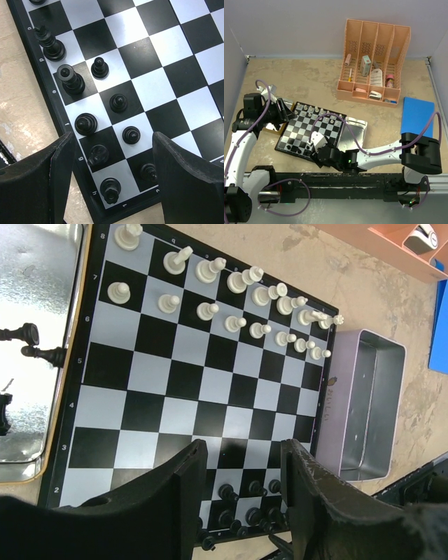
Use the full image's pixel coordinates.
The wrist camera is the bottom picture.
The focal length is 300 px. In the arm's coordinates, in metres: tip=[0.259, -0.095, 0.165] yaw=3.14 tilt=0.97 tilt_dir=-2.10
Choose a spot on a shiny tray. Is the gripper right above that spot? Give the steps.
Shiny tray: at (18, 280)
Going straight down, the gripper lands at: (160, 418)
Error right in the image: about -0.094 m
Error up in the image: about 0.102 m
Image right, in the arm's axes = (cos(yaw), sin(yaw)) = (cos(3.14), sin(3.14)) = (-1.000, 0.002)
Image up, in the arm's axes = (-sin(yaw), cos(yaw)) = (-0.002, -1.000)
Move = error right * image right + error up * image up = -0.094 * (-1.000, 0.002) + 0.102 * (-0.002, -1.000) = (0.094, -0.102) m
New position = tip + move = (0.259, -0.095) + (0.094, -0.102) = (0.353, -0.197) m
Distance to move = sqrt(0.094^2 + (-0.102)^2) = 0.139 m
Lined up (within 0.02 m)? 0.139 >= 0.02, so no
